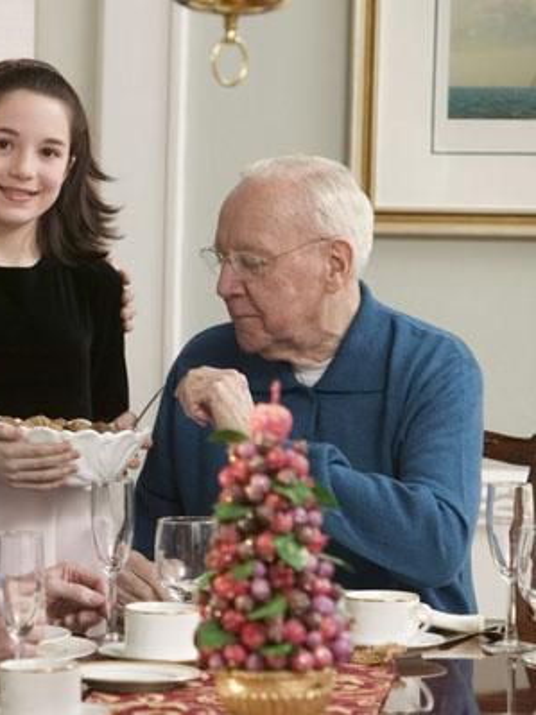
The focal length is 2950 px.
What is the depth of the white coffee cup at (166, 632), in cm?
341.0
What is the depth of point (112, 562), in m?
3.488
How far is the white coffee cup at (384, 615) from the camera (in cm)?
354.4
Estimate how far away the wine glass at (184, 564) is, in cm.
345.5
